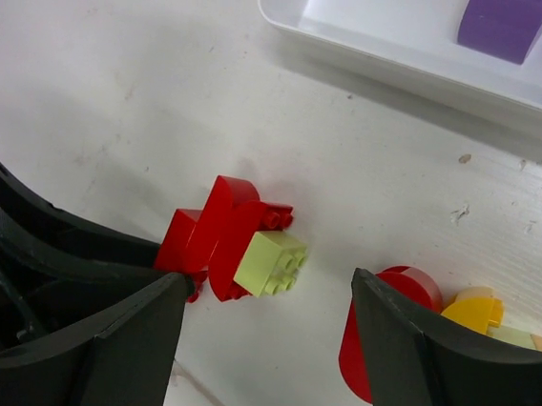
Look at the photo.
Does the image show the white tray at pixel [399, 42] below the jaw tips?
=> no
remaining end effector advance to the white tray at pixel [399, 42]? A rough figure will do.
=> 5 inches
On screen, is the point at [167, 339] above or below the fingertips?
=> below
